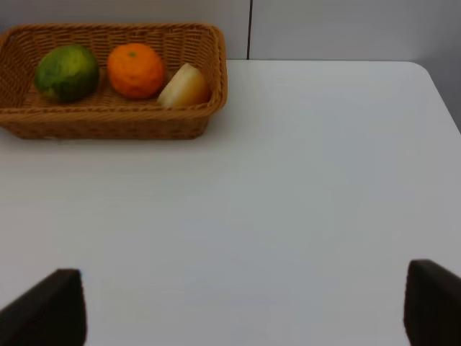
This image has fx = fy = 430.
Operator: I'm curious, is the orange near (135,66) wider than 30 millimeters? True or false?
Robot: true
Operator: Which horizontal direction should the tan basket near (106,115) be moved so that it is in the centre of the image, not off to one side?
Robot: right
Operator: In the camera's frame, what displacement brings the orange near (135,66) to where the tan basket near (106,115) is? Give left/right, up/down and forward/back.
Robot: left 16 millimeters, then down 71 millimeters, then back 70 millimeters
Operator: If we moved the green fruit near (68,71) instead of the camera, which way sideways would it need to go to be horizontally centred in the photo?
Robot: right
